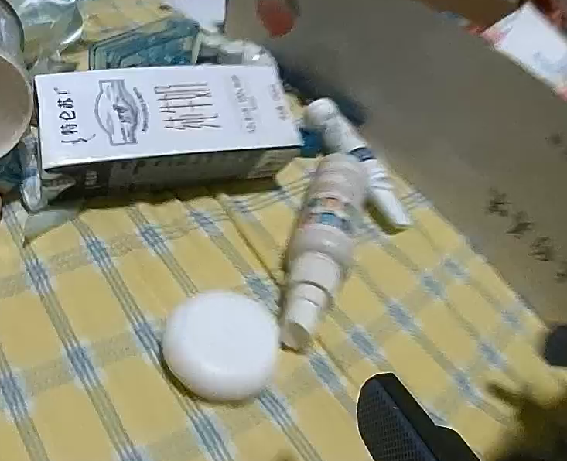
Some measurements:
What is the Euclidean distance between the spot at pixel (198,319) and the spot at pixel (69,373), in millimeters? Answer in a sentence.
From the spot at pixel (198,319) to the spot at pixel (69,373) it is 53 millimeters.
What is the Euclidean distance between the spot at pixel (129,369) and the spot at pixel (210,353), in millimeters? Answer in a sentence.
From the spot at pixel (129,369) to the spot at pixel (210,353) it is 32 millimeters.
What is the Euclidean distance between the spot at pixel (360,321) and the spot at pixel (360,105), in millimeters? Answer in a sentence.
From the spot at pixel (360,321) to the spot at pixel (360,105) it is 163 millimeters.
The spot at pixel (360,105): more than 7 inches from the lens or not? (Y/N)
Y
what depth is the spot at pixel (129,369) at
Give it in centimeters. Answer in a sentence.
Looking through the camera, the spot at pixel (129,369) is about 16.7 centimeters away.
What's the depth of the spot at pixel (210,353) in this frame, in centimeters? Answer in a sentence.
The depth of the spot at pixel (210,353) is 16.7 centimeters.
